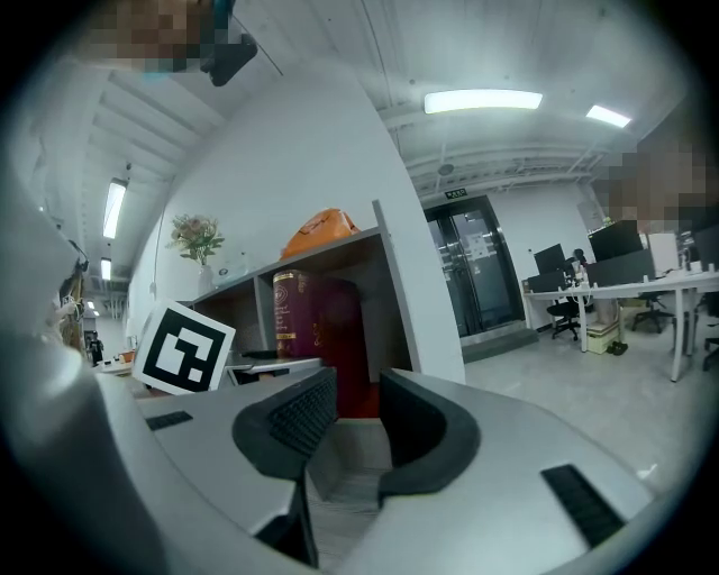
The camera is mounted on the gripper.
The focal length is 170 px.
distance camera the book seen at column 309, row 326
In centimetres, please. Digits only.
22.5
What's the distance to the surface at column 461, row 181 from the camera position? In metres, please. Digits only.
2.424
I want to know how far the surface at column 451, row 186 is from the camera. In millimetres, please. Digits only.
2464
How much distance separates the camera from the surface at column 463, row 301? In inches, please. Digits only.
108.4
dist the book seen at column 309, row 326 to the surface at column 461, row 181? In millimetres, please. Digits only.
3432
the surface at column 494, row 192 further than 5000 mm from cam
no
